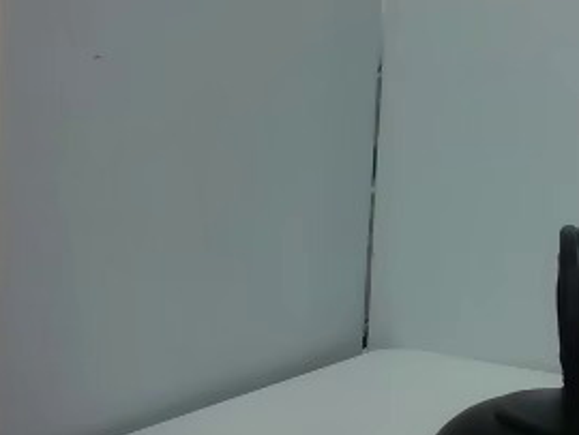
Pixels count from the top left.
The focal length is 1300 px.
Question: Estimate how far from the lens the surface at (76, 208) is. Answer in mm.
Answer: 691 mm

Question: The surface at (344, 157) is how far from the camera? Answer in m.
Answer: 0.941 m

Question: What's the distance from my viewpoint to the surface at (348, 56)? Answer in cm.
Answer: 93.2 cm

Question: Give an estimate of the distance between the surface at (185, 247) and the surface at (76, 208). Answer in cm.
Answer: 10.6 cm

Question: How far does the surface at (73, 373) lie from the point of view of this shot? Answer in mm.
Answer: 703 mm

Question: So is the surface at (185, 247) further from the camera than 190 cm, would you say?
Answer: No

